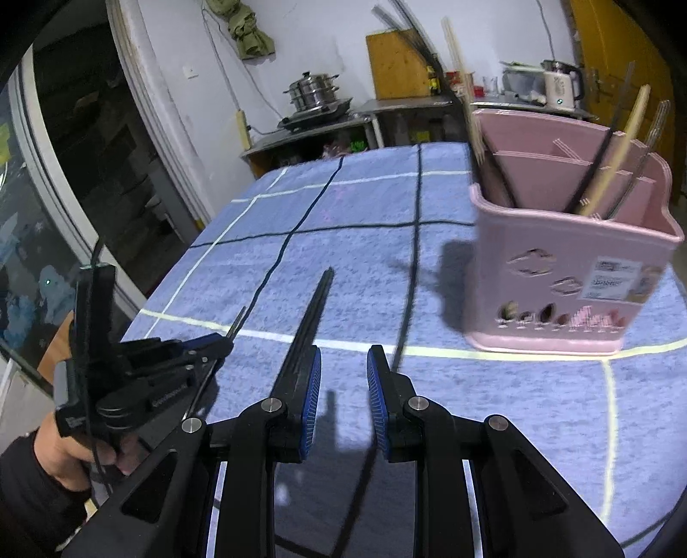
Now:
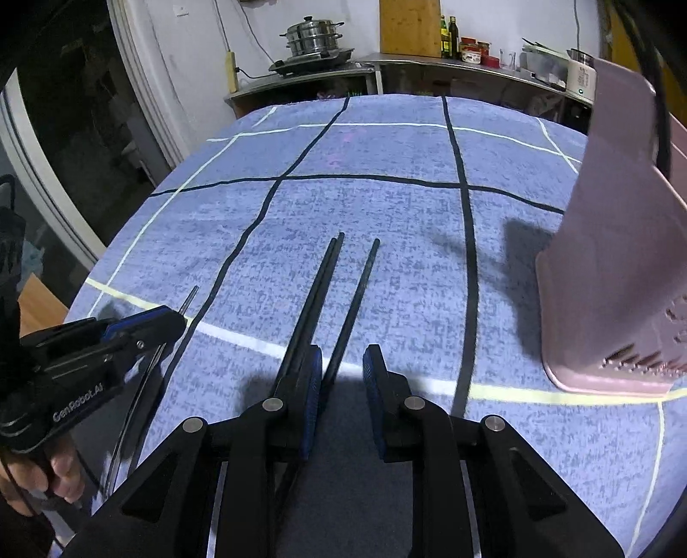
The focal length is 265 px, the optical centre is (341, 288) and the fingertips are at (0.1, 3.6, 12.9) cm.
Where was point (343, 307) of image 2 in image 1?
[329, 310]
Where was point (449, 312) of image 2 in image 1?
[394, 306]
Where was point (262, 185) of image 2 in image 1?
[278, 239]
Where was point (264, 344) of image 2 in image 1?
[281, 336]
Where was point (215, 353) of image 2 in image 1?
[251, 344]
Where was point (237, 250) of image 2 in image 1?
[263, 284]
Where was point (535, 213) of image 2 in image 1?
[472, 232]
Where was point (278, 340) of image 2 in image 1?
[290, 332]
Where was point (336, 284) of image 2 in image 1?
[325, 298]
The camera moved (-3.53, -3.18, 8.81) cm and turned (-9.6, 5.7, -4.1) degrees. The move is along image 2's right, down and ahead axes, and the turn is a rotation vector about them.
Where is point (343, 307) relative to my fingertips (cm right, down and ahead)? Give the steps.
Match in image 1: (329, 310)
Lens distortion: small
Without the rotation = (329, 310) rotated by (9.6, -5.7, 4.1) degrees = (302, 264)
Parallax in y = 264 - 307 = -43 px
Pixels from centre = 264 - 288 = -24 px
Depth = (focal length * move down - pixels from centre * move ahead) / parallax = (265 * (-3.18) - (-24) * 8.81) / (-43) = (-842.7 - (-211.44)) / (-43) = -631.26 / (-43) = 14.7 cm
Right of the camera = (x - centre x) * depth / focal length = (343 - 341) * 14.7 / 265 = 0.1 cm
Down from the camera = (y - centre y) * depth / focal length = (307 - 288) * 14.7 / 265 = 1.1 cm
Offset = (right, down, depth) - fingertips = (0.1, 1.1, 14.7) - (0.1, 3.6, 12.9) = (0.0, -2.5, 1.8) cm
If I closed now, would that point be between the fingertips? no
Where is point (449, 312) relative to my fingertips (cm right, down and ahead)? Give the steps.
Match in image 1: (394, 306)
Lens distortion: small
Without the rotation = (394, 306) rotated by (9.6, -5.7, 4.1) degrees = (367, 264)
Parallax in x = 367 - 449 = -82 px
Pixels from centre = 367 - 341 = 26 px
Depth = (focal length * move right - pixels from centre * move ahead) / parallax = (265 * (-3.53) - 26 * 8.81) / (-82) = (-935.45 - 229.06) / (-82) = -1164.51 / (-82) = 14.2 cm
Right of the camera: about 6.1 cm
Down from the camera: about 1.3 cm
Offset = (right, down, depth) - fingertips = (6.1, 1.3, 14.2) - (0.1, 3.6, 12.9) = (6.0, -2.3, 1.3) cm
If I closed now, would that point be between the fingertips? no
